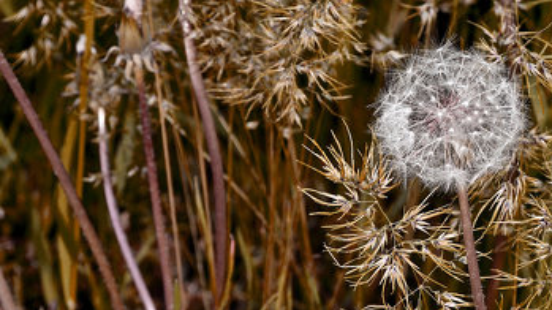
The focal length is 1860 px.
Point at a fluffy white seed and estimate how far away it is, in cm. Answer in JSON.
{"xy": [449, 117], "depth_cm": 53.1}
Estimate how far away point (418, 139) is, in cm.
54.1
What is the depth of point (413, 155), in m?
0.539
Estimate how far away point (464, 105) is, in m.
0.535
